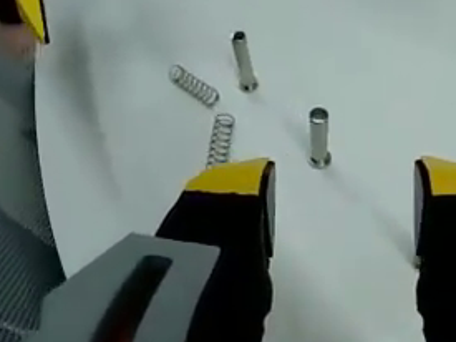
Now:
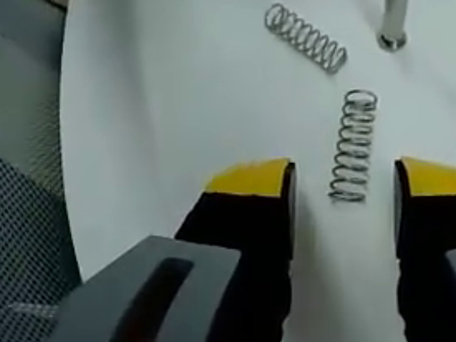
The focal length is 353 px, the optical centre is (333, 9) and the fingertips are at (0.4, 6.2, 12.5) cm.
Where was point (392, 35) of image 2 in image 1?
[246, 81]
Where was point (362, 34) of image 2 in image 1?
[230, 81]
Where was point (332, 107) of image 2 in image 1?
[208, 134]
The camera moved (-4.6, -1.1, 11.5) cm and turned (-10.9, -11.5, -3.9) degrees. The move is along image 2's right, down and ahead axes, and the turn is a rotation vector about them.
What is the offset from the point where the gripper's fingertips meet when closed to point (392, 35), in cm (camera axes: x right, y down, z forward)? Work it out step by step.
Match in image 1: (246, 81)
Lens distortion: small
With the camera's turn undone = (246, 81) rotated by (10.9, 11.5, 3.9) degrees = (317, 8)
Disparity in x = 317 − 392 = -75 px
Pixels from centre = 317 − 333 = -16 px
Depth = (focal length × move right − pixels from centre × move ahead) ÷ disparity = (353 × (-4.6) − (-16) × 11.5) ÷ (-75) = (-1623.8 − (-184)) ÷ (-75) = -1439.8 ÷ (-75) = 19.2 cm
Right of the camera = (x − centre x) × depth ÷ focal length = (392 − 333) × 19.2 ÷ 353 = 3.2 cm
Down from the camera = (y − centre y) × depth ÷ focal length = (35 − 9) × 19.2 ÷ 353 = 1.4 cm
From the fingertips = (right, down, depth) − fingertips = (3.2, 1.4, 19.2) − (0.4, 6.2, 12.5) = (2.8, -4.8, 6.7) cm
Between the fingers? no
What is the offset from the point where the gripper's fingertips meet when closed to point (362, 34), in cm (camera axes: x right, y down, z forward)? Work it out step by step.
Match in image 1: (230, 81)
Lens distortion: too large to triangulate
Depth by eye ≈ 19.7 cm
Right of the camera = (x − centre x) × depth ÷ focal length = (362 − 333) × 19.7 ÷ 353 = 1.6 cm
Down from the camera = (y − centre y) × depth ÷ focal length = (34 − 9) × 19.7 ÷ 353 = 1.4 cm
From the fingertips = (right, down, depth) − fingertips = (1.6, 1.4, 19.7) − (0.4, 6.2, 12.5) = (1.2, -4.8, 7.2) cm
Between the fingers? no
